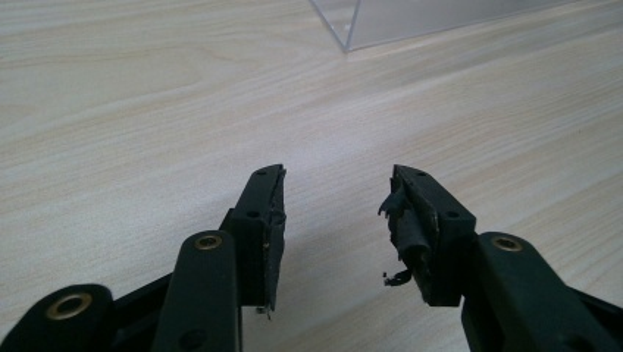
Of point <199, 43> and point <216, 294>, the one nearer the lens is point <216, 294>.
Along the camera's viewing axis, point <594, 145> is 17.6 centimeters out.
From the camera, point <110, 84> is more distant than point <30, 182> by 2.8 centimeters.
